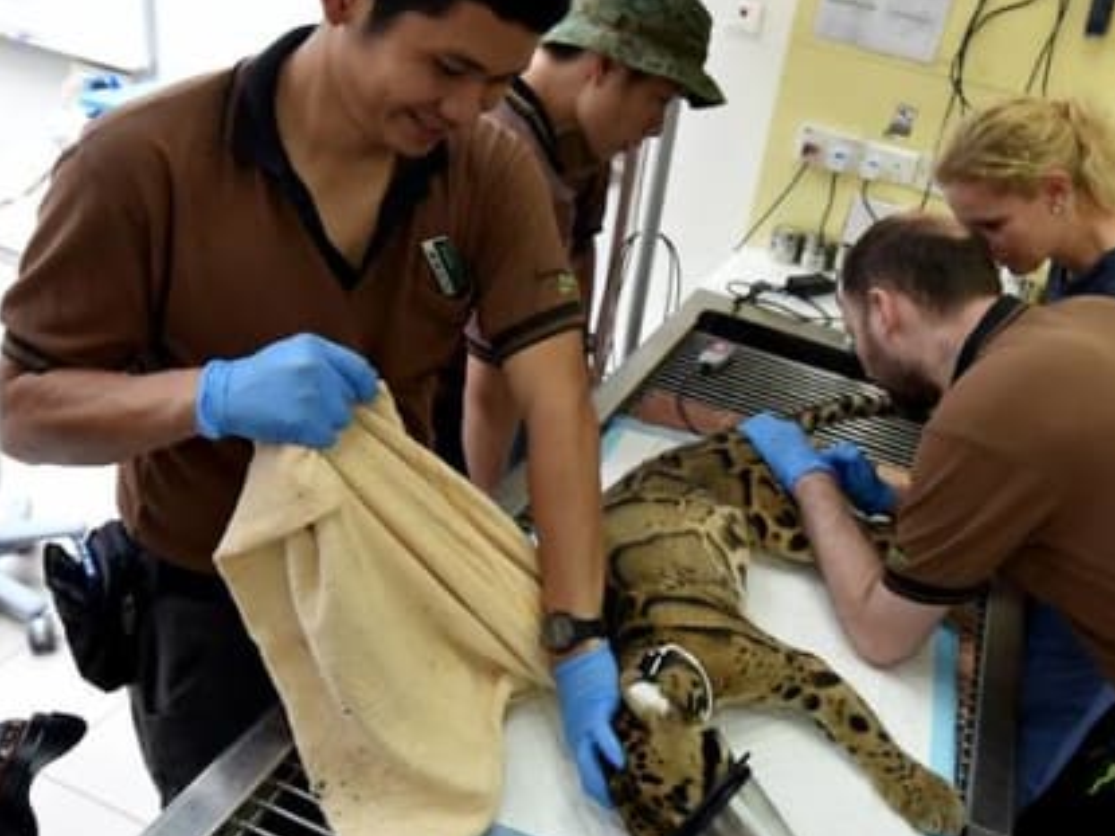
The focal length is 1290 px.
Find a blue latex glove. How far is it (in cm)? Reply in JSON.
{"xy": [283, 393], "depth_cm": 105.8}
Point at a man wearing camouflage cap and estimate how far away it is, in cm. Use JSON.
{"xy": [589, 130], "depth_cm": 183.1}
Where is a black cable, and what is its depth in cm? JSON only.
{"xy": [992, 17], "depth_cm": 270.5}
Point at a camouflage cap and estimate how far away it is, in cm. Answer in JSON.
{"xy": [643, 25], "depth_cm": 177.2}
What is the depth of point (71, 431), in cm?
114.8
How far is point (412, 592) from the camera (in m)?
1.136
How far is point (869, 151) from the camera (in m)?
2.920
